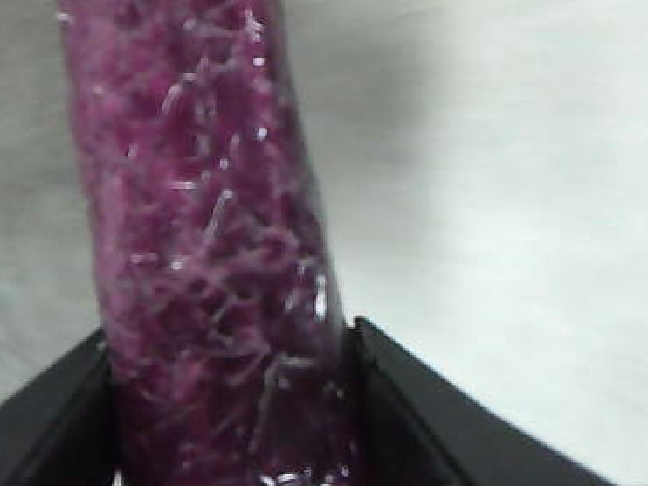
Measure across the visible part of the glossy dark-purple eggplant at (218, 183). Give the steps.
Physical size ~ 3.1 cm
Edge pixels: (91, 206), (306, 168)
Size in pixels = sqrt((306 - 91)**2 + (206 - 168)**2) = 218 px
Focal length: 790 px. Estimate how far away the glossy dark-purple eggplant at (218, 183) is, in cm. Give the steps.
Depth = focal length * physical size / size in pixels = 790 * 3.1 / 218 = 11.2 cm
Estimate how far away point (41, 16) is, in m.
0.17
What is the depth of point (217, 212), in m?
0.10
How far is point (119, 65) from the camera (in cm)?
10.8
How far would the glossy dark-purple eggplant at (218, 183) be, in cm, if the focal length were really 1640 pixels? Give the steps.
Depth = focal length * physical size / size in pixels = 1640 * 3.1 / 218 = 23.3 cm
